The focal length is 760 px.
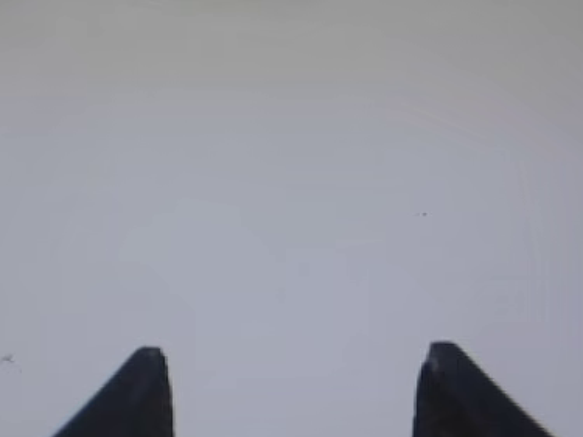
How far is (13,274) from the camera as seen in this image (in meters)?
0.388

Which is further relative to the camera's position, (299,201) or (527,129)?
(527,129)

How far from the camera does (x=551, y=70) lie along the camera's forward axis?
0.499 m

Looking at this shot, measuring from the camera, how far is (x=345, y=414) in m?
0.349

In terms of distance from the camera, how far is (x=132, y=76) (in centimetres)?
48.1

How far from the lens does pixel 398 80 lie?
488 mm

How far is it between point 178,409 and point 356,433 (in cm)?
8.1

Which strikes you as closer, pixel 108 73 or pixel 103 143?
pixel 103 143

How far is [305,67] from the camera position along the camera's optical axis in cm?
49.2

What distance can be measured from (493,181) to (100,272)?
22.4 cm

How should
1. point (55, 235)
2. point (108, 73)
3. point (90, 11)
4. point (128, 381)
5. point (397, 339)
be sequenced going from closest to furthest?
point (128, 381) < point (397, 339) < point (55, 235) < point (108, 73) < point (90, 11)

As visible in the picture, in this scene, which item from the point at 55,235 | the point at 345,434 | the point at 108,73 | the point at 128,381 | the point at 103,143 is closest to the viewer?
the point at 128,381

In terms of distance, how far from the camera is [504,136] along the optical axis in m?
0.460

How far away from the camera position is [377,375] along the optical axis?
0.361m

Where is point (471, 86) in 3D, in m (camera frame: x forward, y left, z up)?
(0.486, -0.115, 0.085)

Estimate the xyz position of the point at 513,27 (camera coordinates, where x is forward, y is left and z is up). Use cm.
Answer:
(52.5, -15.3, 13.2)

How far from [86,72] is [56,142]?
61 millimetres

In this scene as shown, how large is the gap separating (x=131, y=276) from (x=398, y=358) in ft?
0.460

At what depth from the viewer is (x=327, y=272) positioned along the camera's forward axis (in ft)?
1.296

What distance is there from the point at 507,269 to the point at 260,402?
14.8 centimetres

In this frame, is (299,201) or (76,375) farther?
(299,201)

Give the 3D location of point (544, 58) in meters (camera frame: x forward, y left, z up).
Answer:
(0.506, -0.168, 0.107)

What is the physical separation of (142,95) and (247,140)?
75 millimetres
